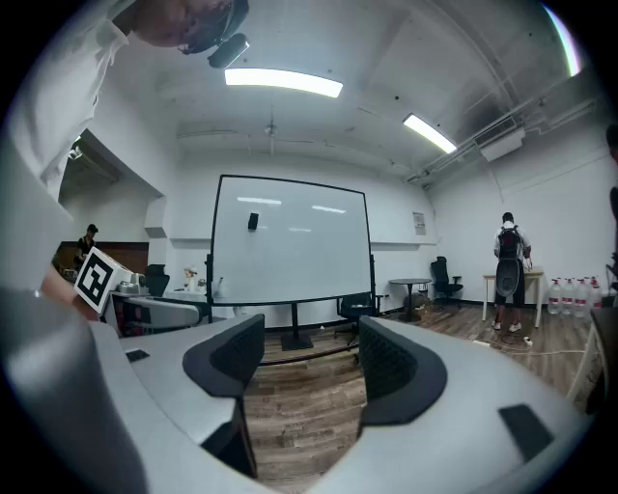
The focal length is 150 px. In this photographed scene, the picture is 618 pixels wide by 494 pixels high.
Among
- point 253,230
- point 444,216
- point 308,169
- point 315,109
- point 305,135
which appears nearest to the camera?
point 253,230

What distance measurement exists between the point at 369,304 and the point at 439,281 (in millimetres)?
2330

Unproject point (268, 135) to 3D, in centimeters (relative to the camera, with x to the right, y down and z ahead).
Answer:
(-67.6, -180.8, 202.8)

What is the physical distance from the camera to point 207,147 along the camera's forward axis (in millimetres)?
2121

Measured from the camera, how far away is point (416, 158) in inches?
104.50

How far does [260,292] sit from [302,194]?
808 millimetres

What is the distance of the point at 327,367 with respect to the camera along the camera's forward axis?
132.9 cm

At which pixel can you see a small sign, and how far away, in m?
(419,223), 3.154 m

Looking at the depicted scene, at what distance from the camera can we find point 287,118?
192.2 centimetres

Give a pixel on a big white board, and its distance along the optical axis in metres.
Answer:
[289,241], 1.052 metres

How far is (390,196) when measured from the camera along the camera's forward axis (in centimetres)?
301.7

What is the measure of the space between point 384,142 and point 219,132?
3.105 m

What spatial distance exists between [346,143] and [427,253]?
3240mm

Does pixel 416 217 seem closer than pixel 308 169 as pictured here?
No

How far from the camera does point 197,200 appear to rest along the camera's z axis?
2083 mm

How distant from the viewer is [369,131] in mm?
2205

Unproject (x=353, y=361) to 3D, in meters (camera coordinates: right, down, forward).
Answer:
(0.506, 1.344, 1.382)

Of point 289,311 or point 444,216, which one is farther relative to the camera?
point 444,216

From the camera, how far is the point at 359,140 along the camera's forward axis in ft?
7.956
